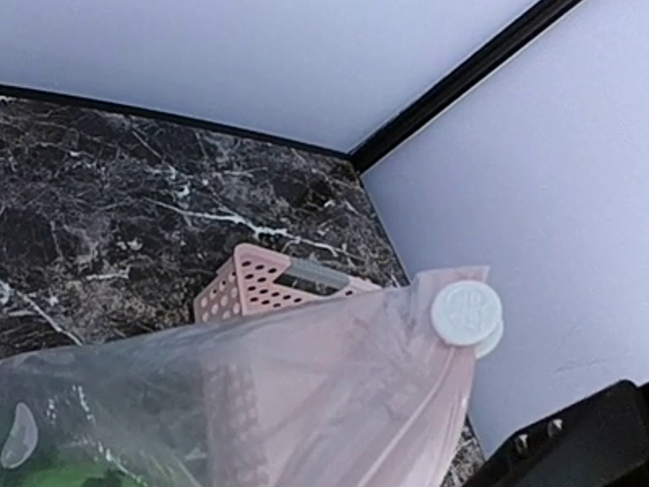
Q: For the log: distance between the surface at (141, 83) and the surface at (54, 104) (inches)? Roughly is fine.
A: Approximately 4 inches
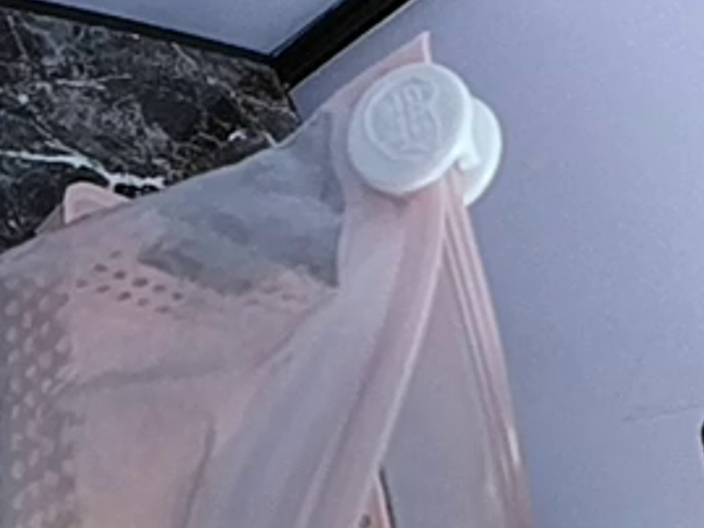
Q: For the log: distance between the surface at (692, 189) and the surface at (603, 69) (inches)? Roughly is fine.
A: Approximately 5 inches
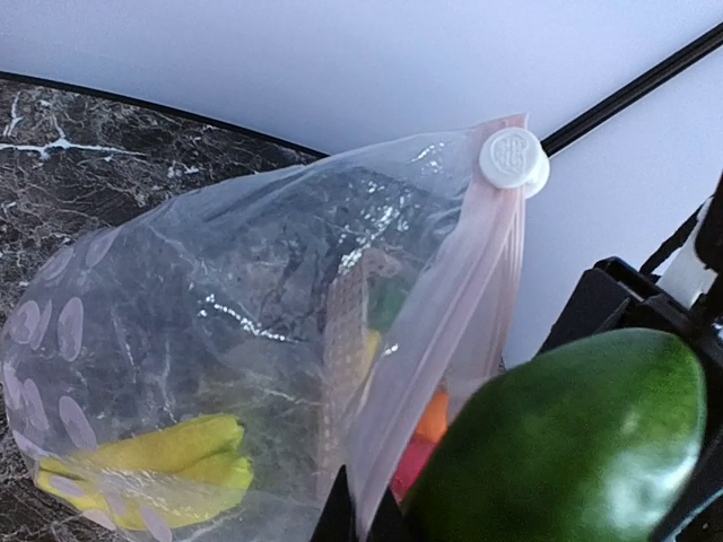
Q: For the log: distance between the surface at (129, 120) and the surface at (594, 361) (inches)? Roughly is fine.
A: Approximately 20 inches
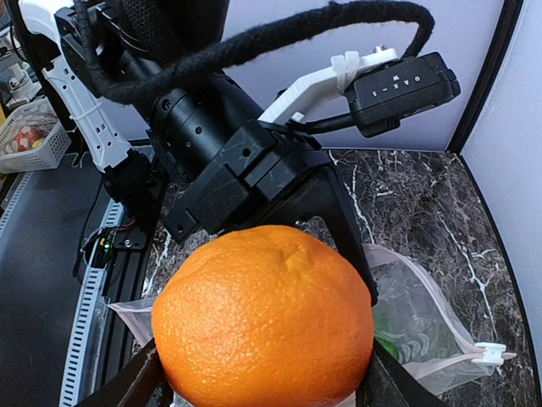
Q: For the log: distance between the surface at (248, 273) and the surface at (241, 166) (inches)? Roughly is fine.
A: Approximately 2 inches
